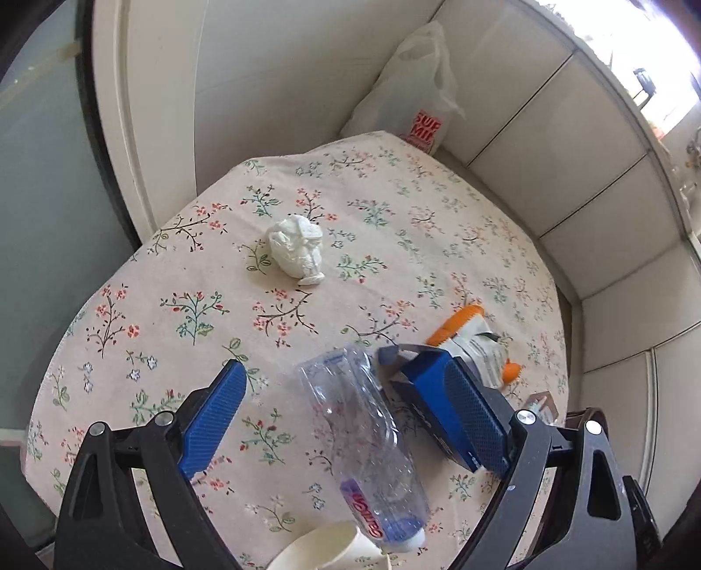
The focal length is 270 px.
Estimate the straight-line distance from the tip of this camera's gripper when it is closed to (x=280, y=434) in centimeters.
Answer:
9.8

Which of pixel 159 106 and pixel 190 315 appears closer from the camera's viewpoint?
pixel 159 106

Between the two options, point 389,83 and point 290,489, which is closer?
point 290,489

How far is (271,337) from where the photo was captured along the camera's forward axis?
205 millimetres

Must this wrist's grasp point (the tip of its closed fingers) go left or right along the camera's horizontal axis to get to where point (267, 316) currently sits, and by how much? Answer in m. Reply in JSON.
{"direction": "left", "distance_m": 0.062}

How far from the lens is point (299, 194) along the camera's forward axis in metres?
0.274

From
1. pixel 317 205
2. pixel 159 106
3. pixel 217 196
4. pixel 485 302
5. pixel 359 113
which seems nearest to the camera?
pixel 159 106

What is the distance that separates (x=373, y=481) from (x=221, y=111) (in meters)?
0.468

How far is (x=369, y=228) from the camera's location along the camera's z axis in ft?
0.952

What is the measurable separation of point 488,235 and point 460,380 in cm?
36.2

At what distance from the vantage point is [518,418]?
66mm

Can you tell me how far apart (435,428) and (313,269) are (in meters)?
0.165

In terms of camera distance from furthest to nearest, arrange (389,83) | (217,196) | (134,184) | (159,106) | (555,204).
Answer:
(555,204) > (389,83) > (217,196) > (134,184) > (159,106)

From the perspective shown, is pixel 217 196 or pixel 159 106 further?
pixel 217 196

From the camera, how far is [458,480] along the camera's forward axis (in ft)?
0.674

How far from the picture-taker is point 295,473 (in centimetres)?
16.7

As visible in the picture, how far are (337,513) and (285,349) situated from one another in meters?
0.145

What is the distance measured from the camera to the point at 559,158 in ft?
1.964

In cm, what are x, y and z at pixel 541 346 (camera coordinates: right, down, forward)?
(30.3, 8.6, 33.1)

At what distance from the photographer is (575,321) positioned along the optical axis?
2.921ft

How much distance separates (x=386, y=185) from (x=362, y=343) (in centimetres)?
21.2

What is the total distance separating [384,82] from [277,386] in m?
0.771

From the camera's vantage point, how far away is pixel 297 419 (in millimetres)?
186

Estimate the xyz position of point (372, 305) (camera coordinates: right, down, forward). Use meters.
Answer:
(0.025, 0.014, 0.250)

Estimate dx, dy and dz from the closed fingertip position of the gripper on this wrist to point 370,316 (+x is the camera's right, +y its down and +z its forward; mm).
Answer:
(24, -11, 114)

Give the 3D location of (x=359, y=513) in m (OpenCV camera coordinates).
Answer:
(0.010, 0.151, 0.137)

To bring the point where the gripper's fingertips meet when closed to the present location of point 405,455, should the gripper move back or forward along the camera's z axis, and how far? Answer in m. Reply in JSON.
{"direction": "forward", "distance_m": 0.035}
